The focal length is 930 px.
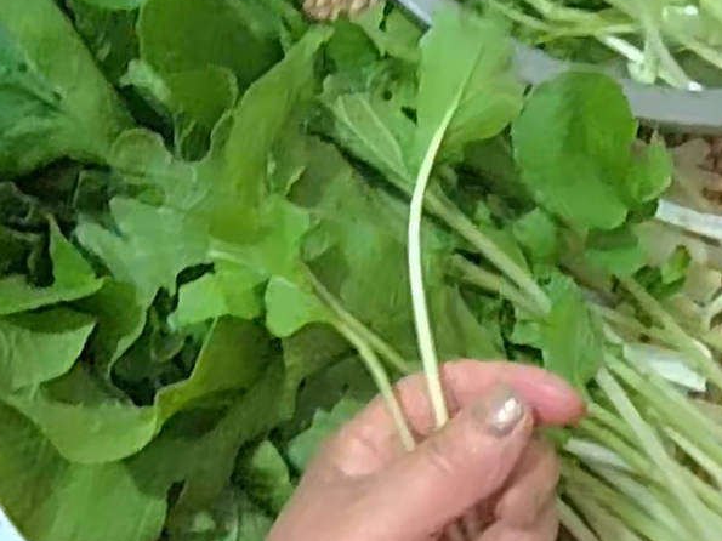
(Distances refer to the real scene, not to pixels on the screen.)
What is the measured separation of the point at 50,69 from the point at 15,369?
0.302 feet

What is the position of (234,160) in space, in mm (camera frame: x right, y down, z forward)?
(-38, -33, 276)

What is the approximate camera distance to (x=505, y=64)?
0.345 m

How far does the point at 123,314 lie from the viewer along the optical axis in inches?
11.20

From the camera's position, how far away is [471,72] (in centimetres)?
32.0

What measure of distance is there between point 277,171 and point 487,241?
0.081 metres

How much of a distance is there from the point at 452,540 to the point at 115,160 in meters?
0.149

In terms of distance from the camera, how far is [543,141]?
0.313 meters

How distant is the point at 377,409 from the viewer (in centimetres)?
28.8

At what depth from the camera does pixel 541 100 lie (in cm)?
32.0

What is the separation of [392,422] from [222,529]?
0.064 meters

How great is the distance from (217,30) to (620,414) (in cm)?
20.0

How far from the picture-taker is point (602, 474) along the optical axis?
1.243ft

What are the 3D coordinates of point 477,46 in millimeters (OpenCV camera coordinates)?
(41, -81, 331)

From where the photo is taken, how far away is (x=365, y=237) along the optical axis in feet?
0.987

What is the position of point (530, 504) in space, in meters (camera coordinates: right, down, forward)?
(0.046, 0.063, 0.272)

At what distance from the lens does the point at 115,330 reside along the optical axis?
0.284 meters
